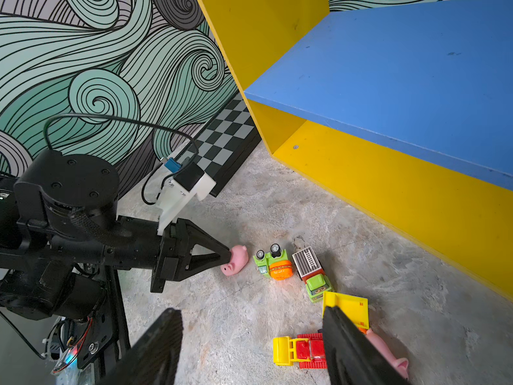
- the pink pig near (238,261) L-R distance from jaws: left by 14 millimetres
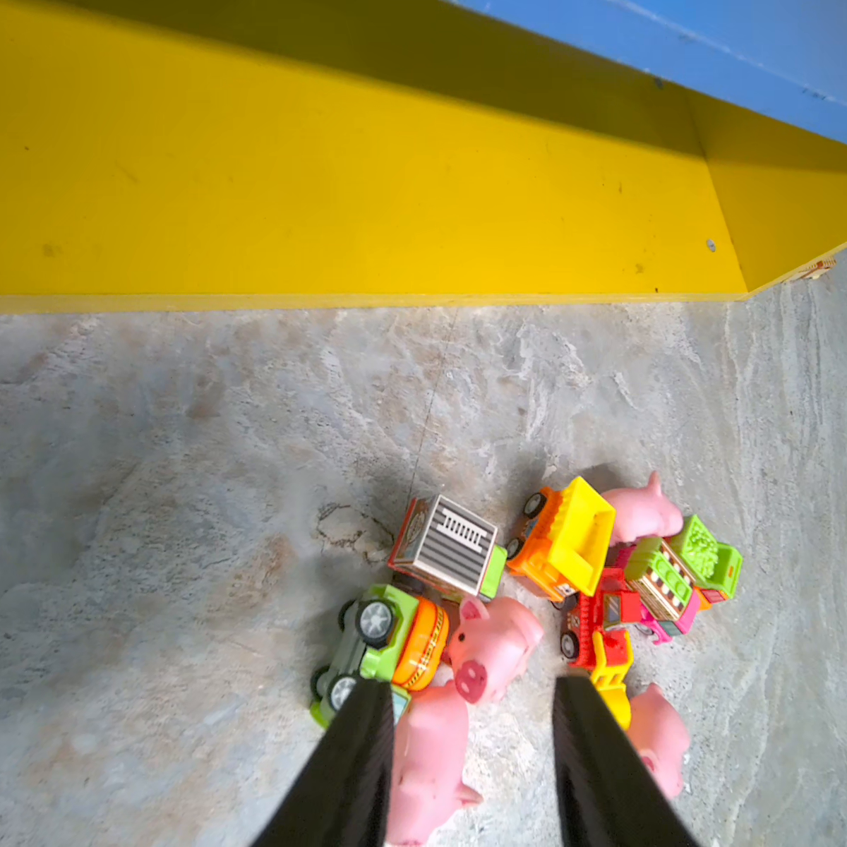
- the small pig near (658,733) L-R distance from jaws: right by 83 millimetres
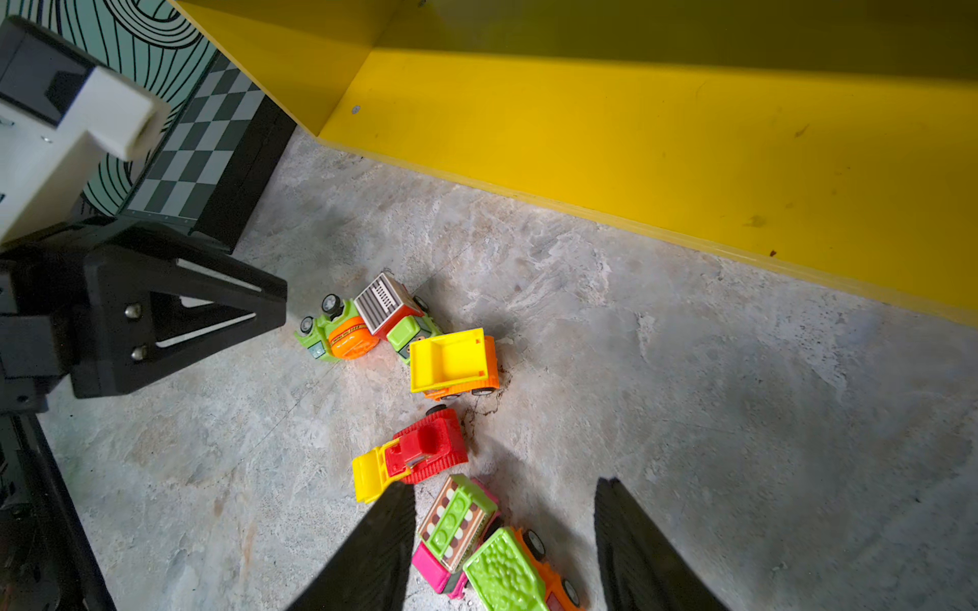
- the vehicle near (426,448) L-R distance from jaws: left by 36 millimetres
